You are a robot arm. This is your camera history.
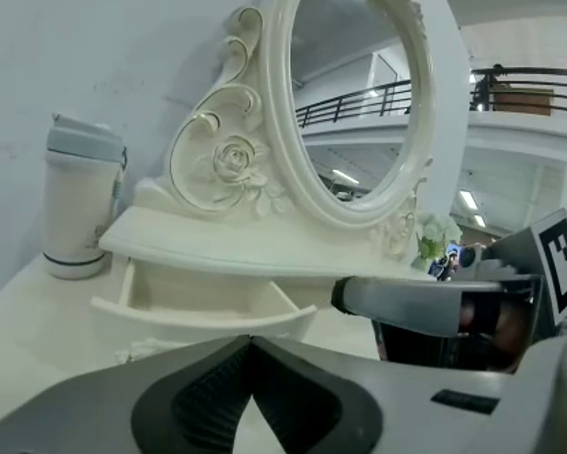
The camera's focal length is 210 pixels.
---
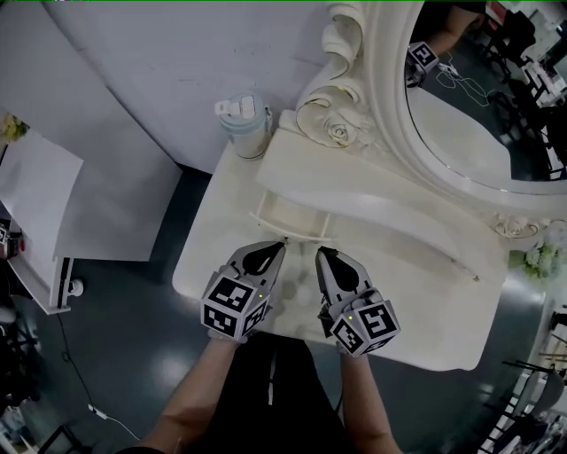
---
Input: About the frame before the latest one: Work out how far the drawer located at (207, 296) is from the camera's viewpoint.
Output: 7.6 inches
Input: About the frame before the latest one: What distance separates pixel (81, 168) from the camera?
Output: 5.7 inches
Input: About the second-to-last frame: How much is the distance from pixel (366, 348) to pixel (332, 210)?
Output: 9.7 inches
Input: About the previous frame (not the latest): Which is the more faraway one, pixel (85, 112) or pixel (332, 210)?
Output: pixel (332, 210)
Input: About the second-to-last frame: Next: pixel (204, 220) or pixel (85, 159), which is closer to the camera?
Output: pixel (85, 159)
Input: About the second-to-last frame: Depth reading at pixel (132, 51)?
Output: 8.0 inches
